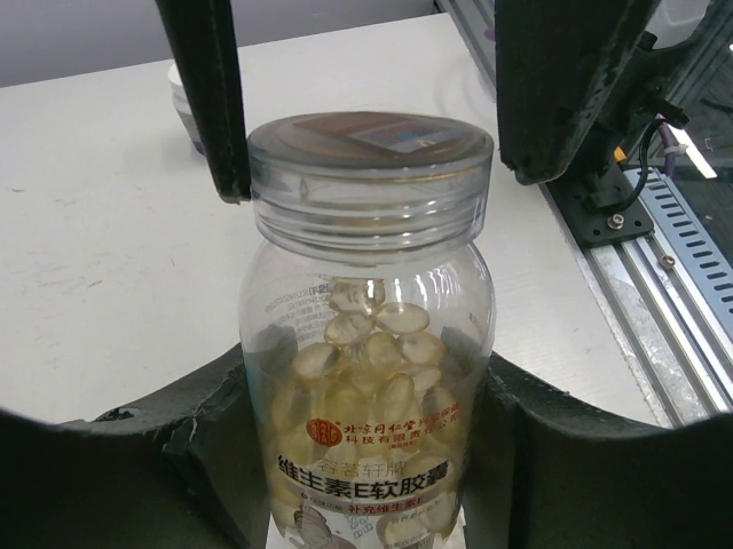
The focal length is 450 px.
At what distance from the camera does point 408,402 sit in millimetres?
74

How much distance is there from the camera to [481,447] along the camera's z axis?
9.8 centimetres

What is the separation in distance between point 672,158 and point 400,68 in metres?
0.299

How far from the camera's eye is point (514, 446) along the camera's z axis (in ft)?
0.242

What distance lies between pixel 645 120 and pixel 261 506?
0.372m

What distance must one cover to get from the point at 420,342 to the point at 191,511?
4.5 centimetres

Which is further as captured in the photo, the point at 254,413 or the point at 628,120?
the point at 628,120

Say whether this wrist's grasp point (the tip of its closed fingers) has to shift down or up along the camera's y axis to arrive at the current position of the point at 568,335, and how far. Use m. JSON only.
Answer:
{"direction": "down", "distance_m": 0.027}

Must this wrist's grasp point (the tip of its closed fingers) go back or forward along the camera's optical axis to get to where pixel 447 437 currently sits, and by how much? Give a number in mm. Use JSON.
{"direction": "back", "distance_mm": 68}

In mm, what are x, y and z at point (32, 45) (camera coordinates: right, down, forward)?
(-394, -276, 524)

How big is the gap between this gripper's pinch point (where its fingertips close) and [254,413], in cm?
5.9

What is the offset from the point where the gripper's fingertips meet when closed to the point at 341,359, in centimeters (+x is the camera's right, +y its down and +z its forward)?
(-0.4, -0.5, -7.9)

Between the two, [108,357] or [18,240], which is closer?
[108,357]

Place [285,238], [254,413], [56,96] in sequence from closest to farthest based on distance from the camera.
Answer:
[285,238] → [254,413] → [56,96]

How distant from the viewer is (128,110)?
0.489 meters

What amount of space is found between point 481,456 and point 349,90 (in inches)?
18.40

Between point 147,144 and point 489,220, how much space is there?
0.356 m

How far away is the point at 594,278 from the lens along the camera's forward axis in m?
0.382

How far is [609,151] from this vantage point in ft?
1.278

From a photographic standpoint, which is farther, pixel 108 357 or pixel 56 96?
pixel 56 96

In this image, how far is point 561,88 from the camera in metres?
0.073

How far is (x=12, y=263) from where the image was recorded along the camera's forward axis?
0.402 m

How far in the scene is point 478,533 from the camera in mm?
101

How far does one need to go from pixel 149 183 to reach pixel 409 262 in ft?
1.452

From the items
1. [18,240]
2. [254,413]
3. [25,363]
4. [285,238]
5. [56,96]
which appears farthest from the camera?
[56,96]

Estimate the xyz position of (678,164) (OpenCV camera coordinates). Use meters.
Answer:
(0.305, -0.113, 0.435)

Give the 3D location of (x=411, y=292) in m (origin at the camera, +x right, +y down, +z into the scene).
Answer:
(0.007, 0.002, 0.070)
